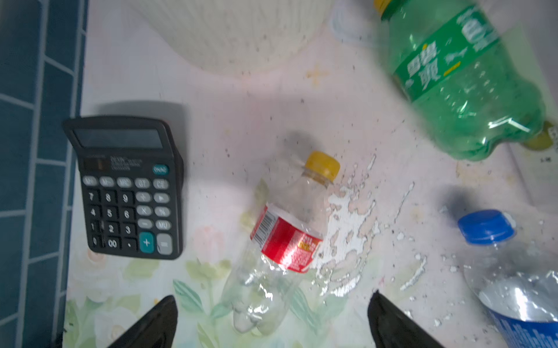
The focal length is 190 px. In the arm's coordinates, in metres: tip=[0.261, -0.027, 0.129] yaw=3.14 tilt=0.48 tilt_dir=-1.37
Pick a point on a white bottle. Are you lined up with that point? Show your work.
White bottle: at (497, 277)
Spot straight below the gripper: (278, 256)
Error right in the picture ≈ 0.210 m
Error up in the picture ≈ -0.027 m
Picture right, in the arm's axes = (cos(yaw), sin(yaw)) = (cos(3.14), sin(3.14)) = (-1.000, 0.002)
Picture up, in the arm's axes = (-sin(yaw), cos(yaw)) = (-0.002, -1.000)
Move = error right × picture right + error up × picture up = 0.210 × (-1.000, 0.002) + (-0.027) × (-0.002, -1.000) = (-0.210, 0.027) m
Goal = tip + move = (0.261, -0.027) + (-0.210, 0.027) = (0.051, 0.000) m
Length of the move = √((-0.210)² + 0.027²) = 0.212 m
Lined up (within 0.02 m)? 0.212 ≥ 0.02, so no
